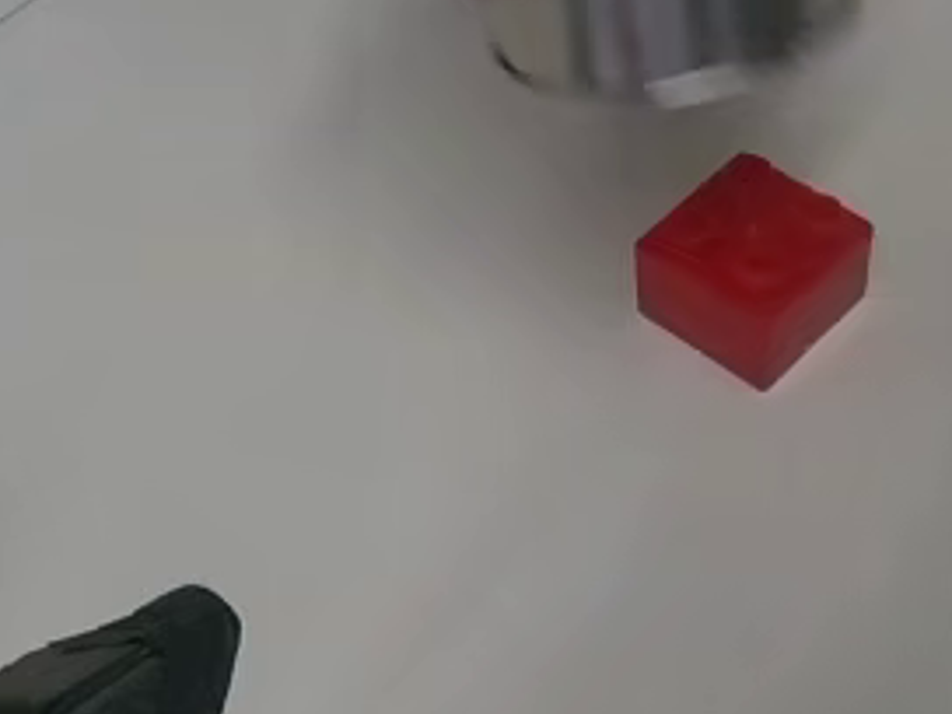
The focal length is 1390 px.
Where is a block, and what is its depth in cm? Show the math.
Location: (754, 264)
Opposite edges: (669, 213), (838, 320)
Apparent size = √((838 − 669)² + (320 − 213)²) = 200 px
Actual size ≈ 3.7 cm
Depth = focal length × actual size ÷ apparent size = 1390 × 3.7 ÷ 200 = 25.7 cm
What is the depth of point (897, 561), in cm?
23.3
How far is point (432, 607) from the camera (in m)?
0.237
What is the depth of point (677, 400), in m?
0.256
